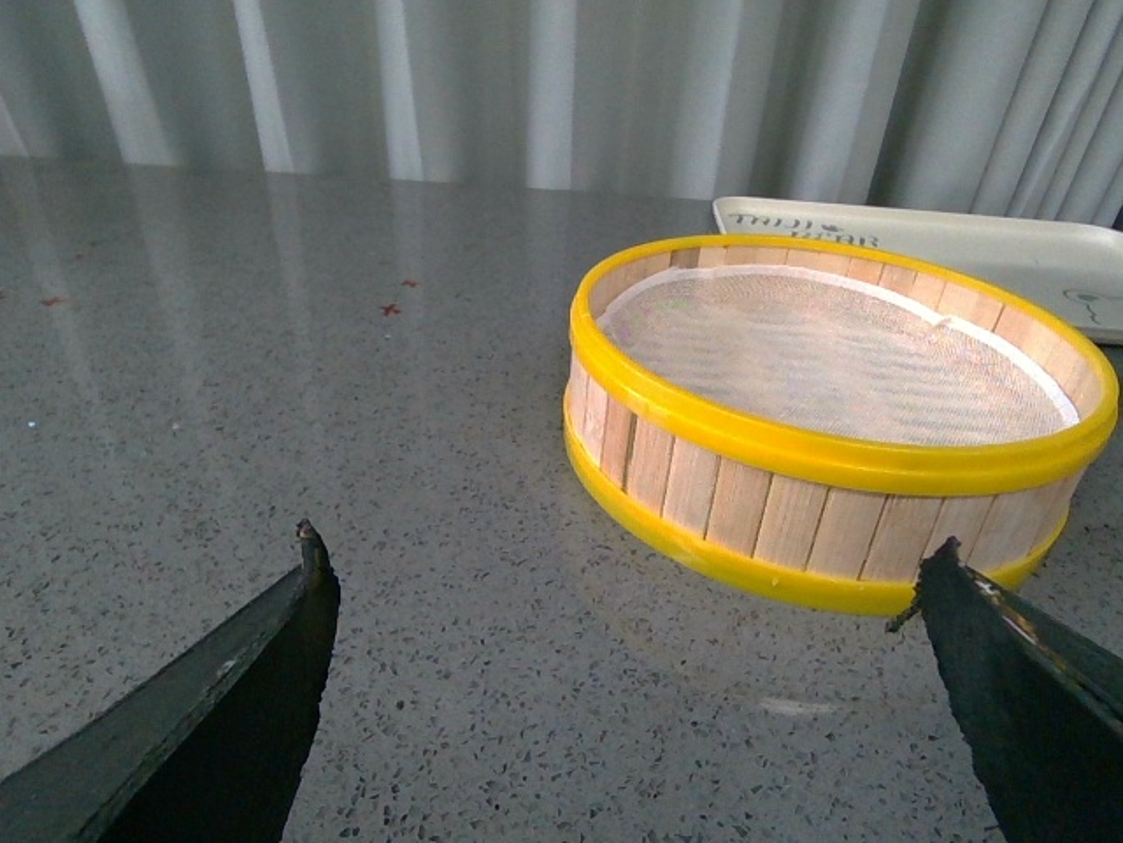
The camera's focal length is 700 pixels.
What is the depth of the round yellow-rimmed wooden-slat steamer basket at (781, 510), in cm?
24.9
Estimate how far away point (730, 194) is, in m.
0.72
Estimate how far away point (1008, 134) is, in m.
0.66
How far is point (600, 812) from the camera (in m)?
0.18
